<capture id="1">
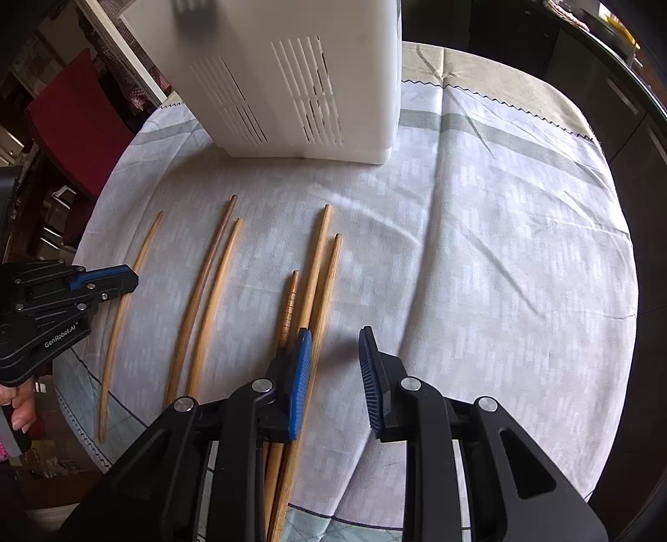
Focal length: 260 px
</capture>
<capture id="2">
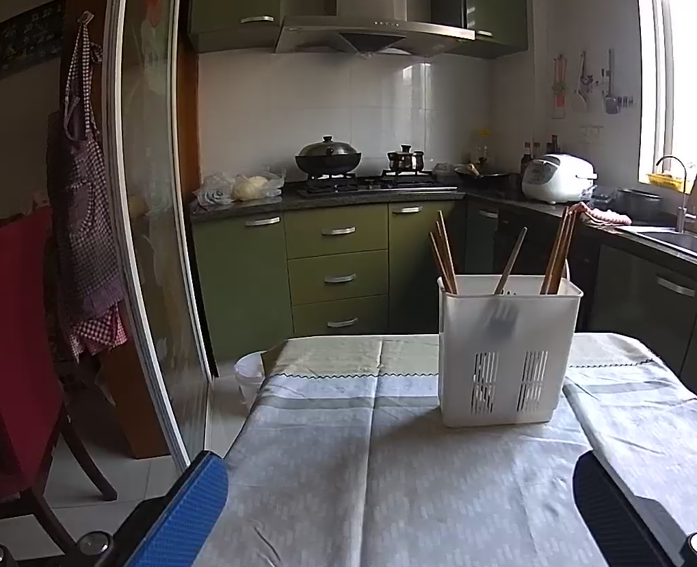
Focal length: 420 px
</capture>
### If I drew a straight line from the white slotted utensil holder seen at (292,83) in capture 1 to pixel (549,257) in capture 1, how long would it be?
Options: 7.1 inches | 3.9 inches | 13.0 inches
7.1 inches

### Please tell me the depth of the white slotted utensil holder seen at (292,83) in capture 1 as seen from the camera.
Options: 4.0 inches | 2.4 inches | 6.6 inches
4.0 inches

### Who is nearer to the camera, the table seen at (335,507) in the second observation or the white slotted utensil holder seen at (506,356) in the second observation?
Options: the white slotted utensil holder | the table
the table

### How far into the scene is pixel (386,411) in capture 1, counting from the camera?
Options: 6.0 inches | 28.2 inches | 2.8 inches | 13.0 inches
2.8 inches

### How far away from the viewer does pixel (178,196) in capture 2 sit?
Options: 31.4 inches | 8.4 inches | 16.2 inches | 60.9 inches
60.9 inches

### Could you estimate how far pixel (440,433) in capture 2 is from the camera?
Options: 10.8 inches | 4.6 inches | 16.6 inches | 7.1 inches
16.6 inches

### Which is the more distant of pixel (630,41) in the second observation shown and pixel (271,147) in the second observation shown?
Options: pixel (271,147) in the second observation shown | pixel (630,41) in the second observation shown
pixel (271,147) in the second observation shown

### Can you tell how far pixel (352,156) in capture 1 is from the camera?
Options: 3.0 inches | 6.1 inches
6.1 inches

